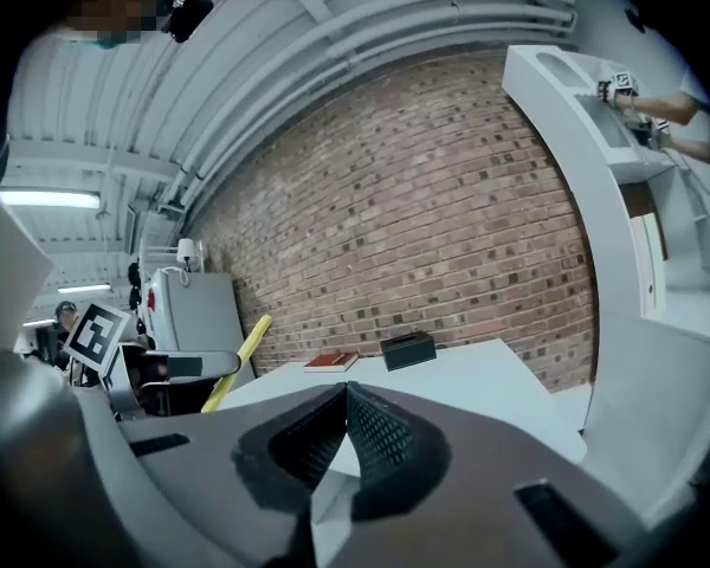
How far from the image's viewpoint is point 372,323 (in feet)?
2.801

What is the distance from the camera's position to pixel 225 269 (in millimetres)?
1353

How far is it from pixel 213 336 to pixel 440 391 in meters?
1.309

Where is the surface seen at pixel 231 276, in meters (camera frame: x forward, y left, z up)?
(1.207, 0.946, 0.067)

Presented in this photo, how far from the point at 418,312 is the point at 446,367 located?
0.276 metres

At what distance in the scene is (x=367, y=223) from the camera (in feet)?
2.791

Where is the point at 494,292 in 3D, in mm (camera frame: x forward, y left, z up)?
(640, -579, -32)

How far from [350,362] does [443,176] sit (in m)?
0.956

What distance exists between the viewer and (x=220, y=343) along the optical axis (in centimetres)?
100.8

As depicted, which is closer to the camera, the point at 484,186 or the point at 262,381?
the point at 484,186

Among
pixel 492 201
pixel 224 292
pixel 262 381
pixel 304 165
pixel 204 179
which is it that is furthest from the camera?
pixel 204 179

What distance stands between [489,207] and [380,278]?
0.580 metres

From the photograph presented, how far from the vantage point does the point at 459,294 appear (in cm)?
69.8

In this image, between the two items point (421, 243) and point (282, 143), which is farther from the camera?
point (282, 143)

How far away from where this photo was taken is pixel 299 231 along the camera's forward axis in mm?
1011

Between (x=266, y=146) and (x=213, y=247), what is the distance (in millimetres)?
1046

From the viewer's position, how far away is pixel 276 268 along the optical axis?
1.092 metres

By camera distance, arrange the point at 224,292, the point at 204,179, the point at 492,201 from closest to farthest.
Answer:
the point at 492,201, the point at 224,292, the point at 204,179

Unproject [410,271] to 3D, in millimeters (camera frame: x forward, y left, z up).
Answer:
(780, -245, 56)

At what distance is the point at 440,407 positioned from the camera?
0.068 metres

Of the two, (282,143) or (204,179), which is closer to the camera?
(282,143)

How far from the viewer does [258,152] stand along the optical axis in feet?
3.875

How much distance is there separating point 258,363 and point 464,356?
136.4cm
